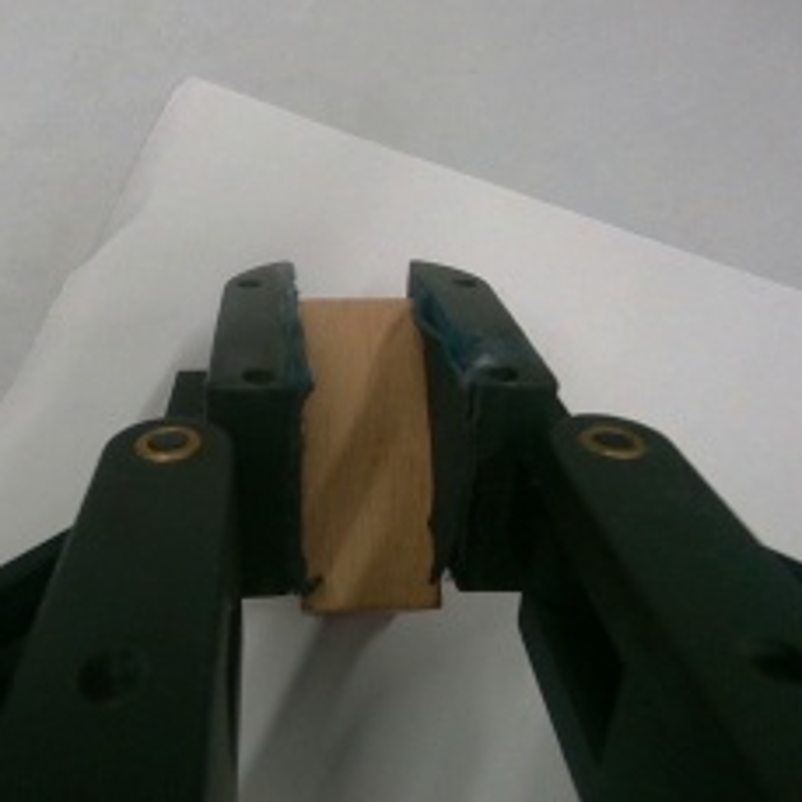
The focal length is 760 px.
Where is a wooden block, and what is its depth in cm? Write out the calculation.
Position in the image: (365, 425)
Opposite edges: (361, 304), (373, 608)
Apparent size = √((373 - 361)² + (608 - 304)²) = 304 px
Physical size ≈ 3.7 cm
Distance = focal length · physical size / apparent size = 760 · 3.7 / 304 = 9.2 cm
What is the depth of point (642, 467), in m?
0.07
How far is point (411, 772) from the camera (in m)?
0.09
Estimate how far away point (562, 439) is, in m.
0.07
